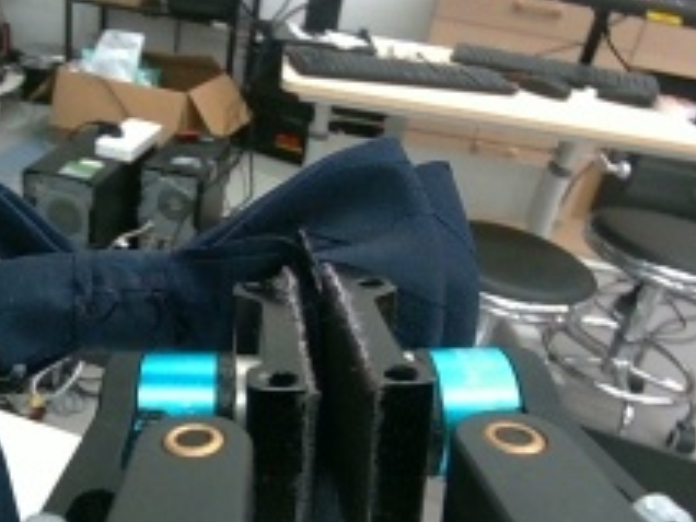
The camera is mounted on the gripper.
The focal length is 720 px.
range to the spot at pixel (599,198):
2.31 meters
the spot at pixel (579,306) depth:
1.22 meters
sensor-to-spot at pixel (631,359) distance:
1.68 meters
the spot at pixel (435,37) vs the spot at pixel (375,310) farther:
the spot at pixel (435,37)
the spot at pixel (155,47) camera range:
2.95 meters
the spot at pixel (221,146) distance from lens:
1.84 meters
